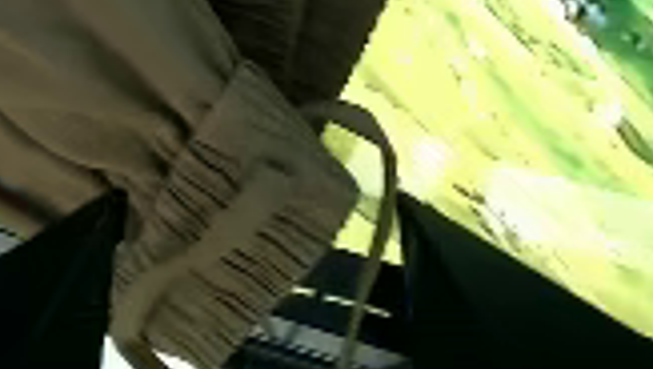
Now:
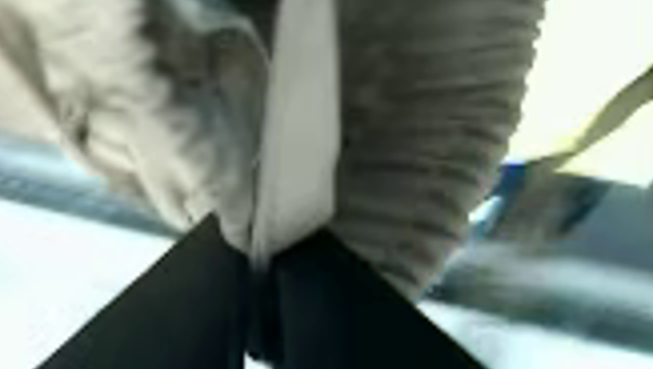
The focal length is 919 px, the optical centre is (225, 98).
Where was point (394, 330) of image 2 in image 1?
on the gripper
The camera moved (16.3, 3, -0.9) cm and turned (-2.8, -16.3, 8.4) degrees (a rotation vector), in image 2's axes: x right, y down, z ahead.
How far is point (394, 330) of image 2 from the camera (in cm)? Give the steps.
In image 1: it moves with the camera, so can't triangulate
Estimated depth ≈ 11.0 cm
